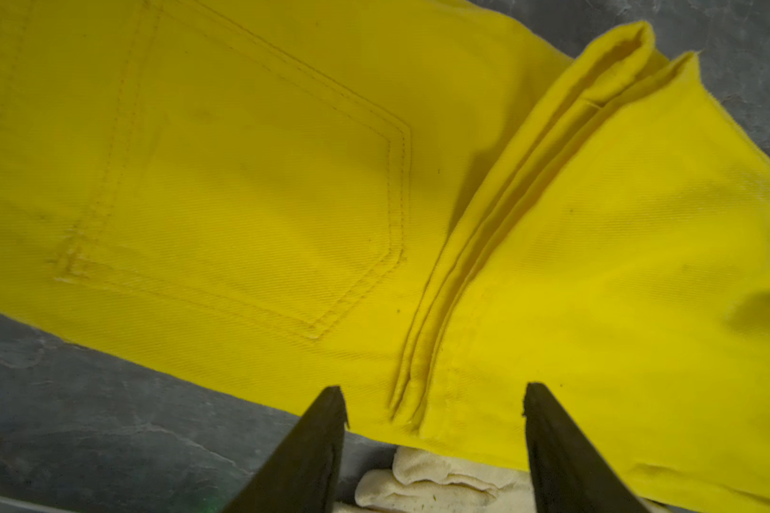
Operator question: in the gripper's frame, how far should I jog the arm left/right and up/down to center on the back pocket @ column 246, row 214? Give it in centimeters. left by 8.5 and up by 2.3
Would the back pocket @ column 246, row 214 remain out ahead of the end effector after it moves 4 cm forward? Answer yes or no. Yes
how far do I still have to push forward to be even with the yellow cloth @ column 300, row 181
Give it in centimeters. 8.1
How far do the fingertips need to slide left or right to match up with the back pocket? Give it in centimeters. left by 8.5
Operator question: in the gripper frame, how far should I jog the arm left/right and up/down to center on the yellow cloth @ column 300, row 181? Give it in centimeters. left by 5.9 and up by 3.7
